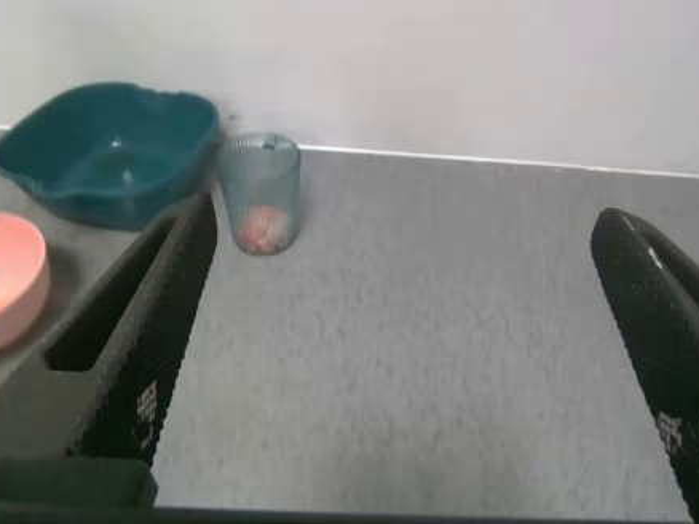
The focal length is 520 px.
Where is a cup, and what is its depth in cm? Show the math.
Position in the image: (259, 190)
Endpoints: (222, 192), (298, 195)
Span in pixels = √((298 - 222)² + (195 - 192)²) = 76 px
Real span ≈ 7.9 cm
Depth = focal length · real span / span in pixels = 520 · 7.9 / 76 = 54.1 cm
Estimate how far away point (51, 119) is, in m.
0.607
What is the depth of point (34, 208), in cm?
59.8
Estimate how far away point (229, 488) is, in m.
0.388
